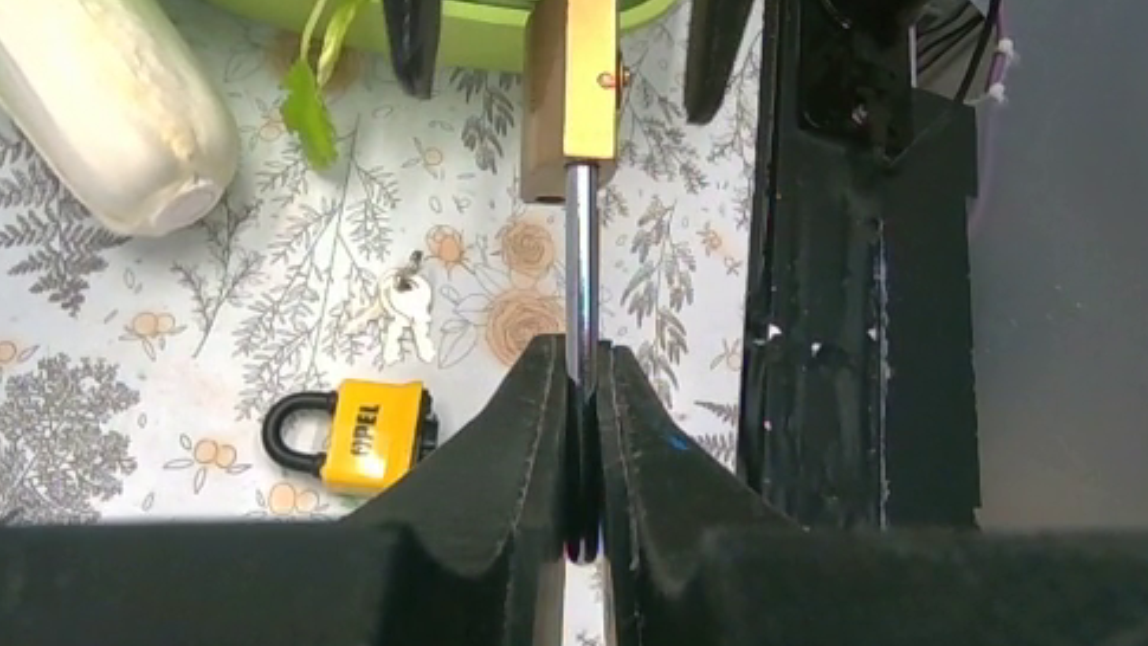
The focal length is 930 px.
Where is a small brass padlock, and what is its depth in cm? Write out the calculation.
Location: (382, 420)
Edge pixels: (350, 382), (350, 493)
Size in the image = 493 - 382 = 111 px
True size: about 4.4 cm
Distance = focal length * true size / size in the image = 930 * 4.4 / 111 = 36.9 cm
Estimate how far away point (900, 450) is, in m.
0.460
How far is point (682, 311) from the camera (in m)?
0.458
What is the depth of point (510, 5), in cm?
42.8
